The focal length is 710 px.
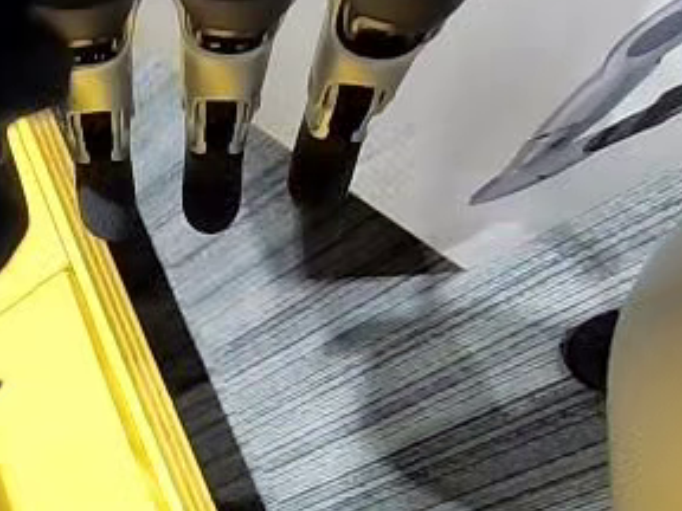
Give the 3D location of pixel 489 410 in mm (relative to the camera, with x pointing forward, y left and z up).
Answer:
(600, -112, -124)

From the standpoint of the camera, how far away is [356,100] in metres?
0.154

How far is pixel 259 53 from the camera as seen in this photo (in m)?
0.145

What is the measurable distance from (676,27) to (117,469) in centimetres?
38.3

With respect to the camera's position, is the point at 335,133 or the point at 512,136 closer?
the point at 335,133

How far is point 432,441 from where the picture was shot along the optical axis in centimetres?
60.9

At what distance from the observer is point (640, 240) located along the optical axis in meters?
0.576

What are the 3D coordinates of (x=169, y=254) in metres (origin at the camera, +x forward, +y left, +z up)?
(0.697, 0.169, 0.003)

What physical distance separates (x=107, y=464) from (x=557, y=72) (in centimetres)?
35.8

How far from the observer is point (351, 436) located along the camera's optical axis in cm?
62.7

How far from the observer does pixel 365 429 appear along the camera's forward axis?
625mm

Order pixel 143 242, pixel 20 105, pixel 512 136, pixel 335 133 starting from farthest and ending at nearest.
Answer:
pixel 143 242
pixel 512 136
pixel 335 133
pixel 20 105

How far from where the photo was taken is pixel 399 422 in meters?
0.619

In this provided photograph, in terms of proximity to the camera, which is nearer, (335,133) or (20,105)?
(20,105)

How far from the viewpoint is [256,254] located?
2.198 ft

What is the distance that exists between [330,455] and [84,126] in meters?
0.531

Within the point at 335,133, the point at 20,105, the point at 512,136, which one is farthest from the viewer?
the point at 512,136

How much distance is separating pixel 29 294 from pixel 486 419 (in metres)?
0.370

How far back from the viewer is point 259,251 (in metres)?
0.669

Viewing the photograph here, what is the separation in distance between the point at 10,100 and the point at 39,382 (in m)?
0.486

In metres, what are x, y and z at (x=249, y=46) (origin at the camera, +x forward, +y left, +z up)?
(0.139, 0.018, 0.039)

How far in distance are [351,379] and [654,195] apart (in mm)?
256
